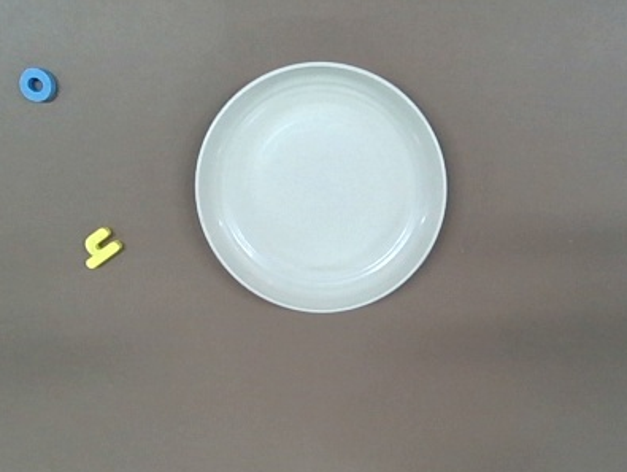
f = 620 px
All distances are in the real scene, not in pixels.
How much distance lies between point [159, 127] and point [378, 413], point to point?
=> 314 mm
Please report the distance between the lens and point [211, 263].
=> 531 mm
I'd like to know the distance between point [611, 164] and point [238, 72].
=> 312 mm
Does point [132, 118] fall at a range of less than 1000 mm from the camera?
=> Yes
I'd like the distance from the camera to point [246, 80].
=> 497 mm
